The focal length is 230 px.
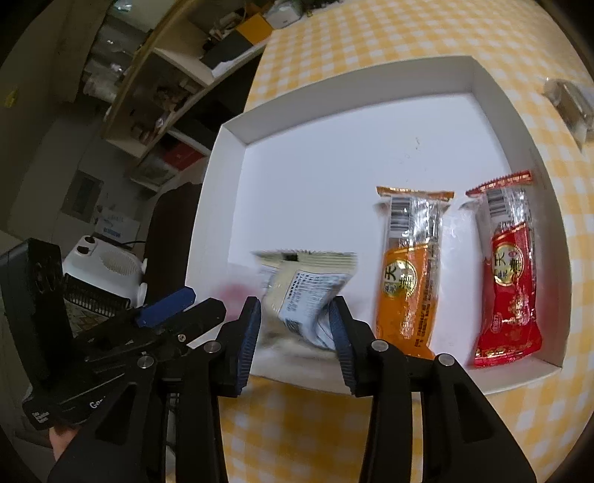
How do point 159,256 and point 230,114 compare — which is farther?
point 230,114

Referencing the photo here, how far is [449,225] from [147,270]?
655 millimetres

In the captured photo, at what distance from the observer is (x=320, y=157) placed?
0.747 feet

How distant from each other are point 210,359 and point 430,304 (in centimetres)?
12.6

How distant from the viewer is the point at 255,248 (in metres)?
0.24

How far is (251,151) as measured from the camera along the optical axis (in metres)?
0.29

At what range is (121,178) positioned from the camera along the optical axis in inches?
58.31

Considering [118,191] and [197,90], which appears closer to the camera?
[197,90]

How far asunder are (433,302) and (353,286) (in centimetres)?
6.9

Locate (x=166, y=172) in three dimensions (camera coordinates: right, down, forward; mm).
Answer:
(-753, -427, 1173)

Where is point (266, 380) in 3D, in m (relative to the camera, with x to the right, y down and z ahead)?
(-0.026, 0.136, 0.197)

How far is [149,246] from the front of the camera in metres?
0.57

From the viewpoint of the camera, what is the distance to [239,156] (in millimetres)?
292

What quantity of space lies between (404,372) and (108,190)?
2116 millimetres

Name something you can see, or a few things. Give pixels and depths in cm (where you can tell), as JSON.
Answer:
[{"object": "blurred beige packet", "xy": [304, 294]}, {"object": "orange bar", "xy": [408, 282], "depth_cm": 12.8}]

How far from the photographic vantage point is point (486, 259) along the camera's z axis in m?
0.12

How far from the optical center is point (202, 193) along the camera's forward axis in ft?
0.80

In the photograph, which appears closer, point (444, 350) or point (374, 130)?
point (444, 350)
